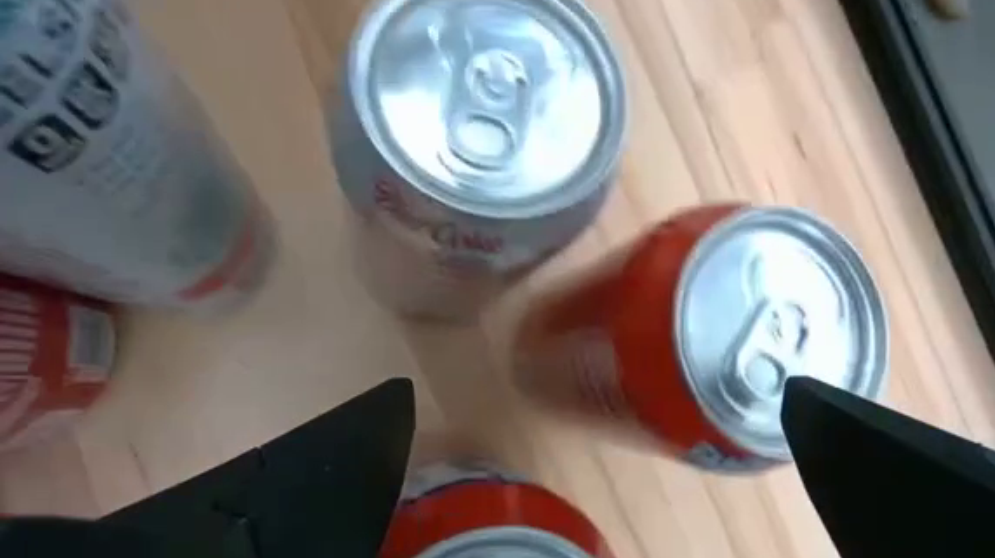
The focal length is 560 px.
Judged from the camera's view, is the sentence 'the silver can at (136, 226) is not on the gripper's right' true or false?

true

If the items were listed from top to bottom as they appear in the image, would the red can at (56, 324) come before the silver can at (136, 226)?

no

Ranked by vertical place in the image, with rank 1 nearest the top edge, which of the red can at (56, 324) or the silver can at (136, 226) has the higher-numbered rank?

the red can

